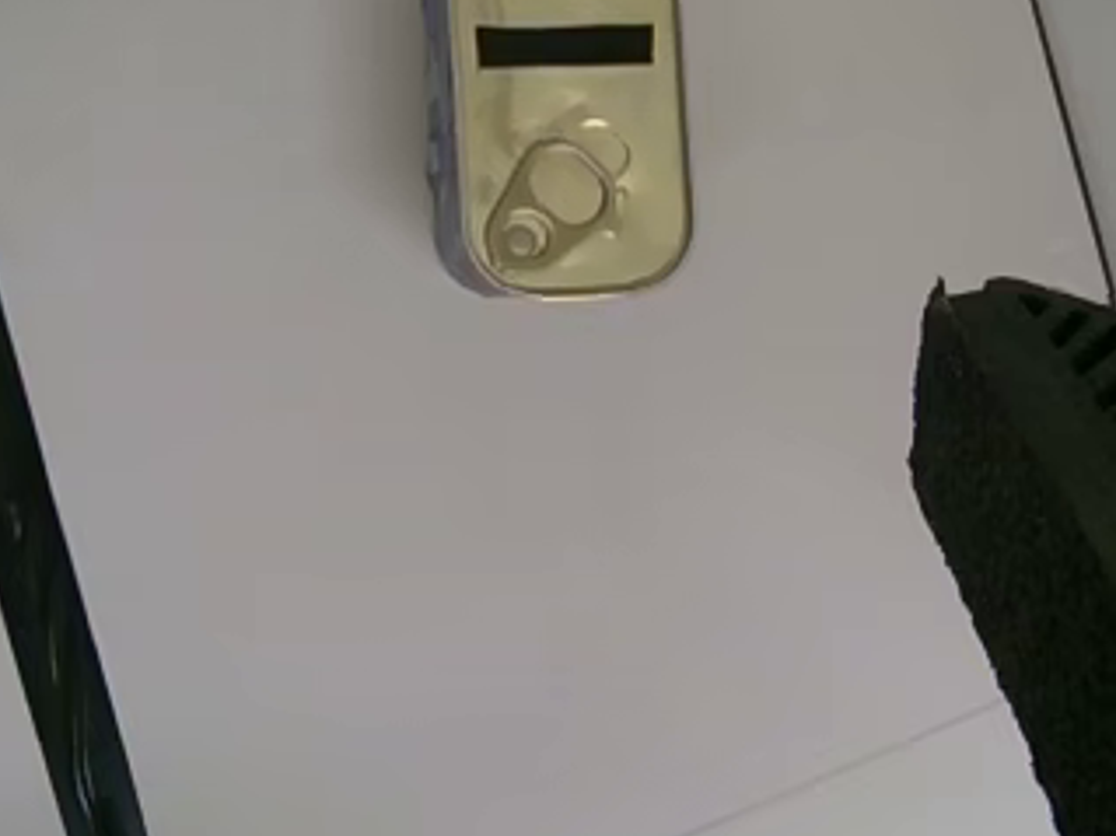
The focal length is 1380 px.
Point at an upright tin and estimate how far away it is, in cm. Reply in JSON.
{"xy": [571, 33], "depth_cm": 32.2}
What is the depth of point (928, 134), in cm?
39.7
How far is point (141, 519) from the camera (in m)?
0.33
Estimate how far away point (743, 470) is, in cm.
37.3
